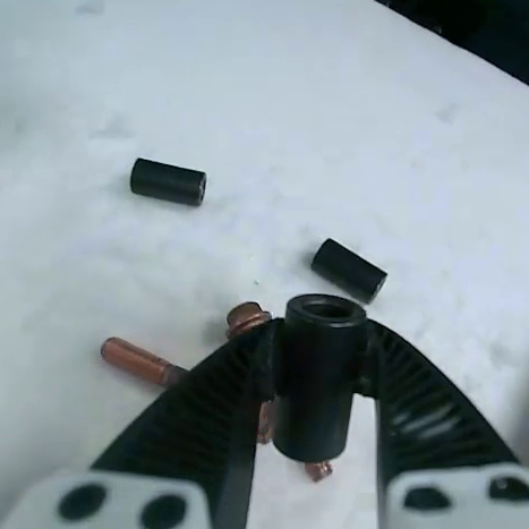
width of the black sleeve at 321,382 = 0.021 m
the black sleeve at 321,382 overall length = 0.041 m
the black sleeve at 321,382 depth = 0.119 m
